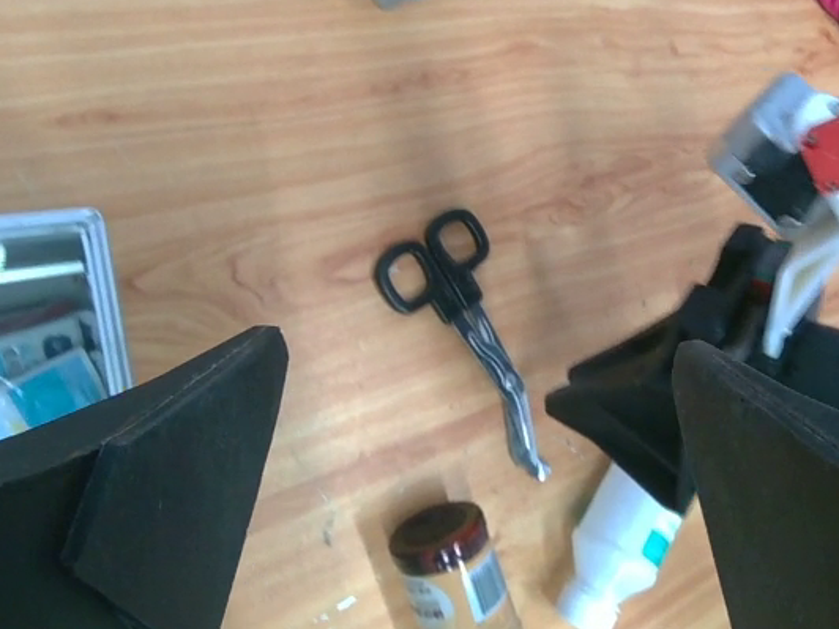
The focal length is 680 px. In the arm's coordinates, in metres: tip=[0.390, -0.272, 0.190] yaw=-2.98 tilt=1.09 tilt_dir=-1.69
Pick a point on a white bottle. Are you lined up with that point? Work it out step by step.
White bottle: at (626, 528)
Where the gripper would land if lowered vertically: (295, 356)
Offset right in the image ≈ 0.162 m
Offset up in the image ≈ -0.081 m
Image right, in the arm's axes = (cos(yaw), sin(yaw)) = (cos(-2.98), sin(-2.98)) = (-0.987, -0.161)
Image up, in the arm's axes = (-sin(yaw), cos(yaw)) = (0.161, -0.987)
Move = offset right * image right + offset up * image up = 0.162 * (-0.987, -0.161) + (-0.081) * (0.161, -0.987) = (-0.173, 0.054) m
Goal = tip + move = (0.390, -0.272) + (-0.173, 0.054) = (0.217, -0.218) m
Distance to move = sqrt((-0.173)^2 + 0.054^2) = 0.181 m
Lined up (within 0.02 m)? 0.181 >= 0.02, so no
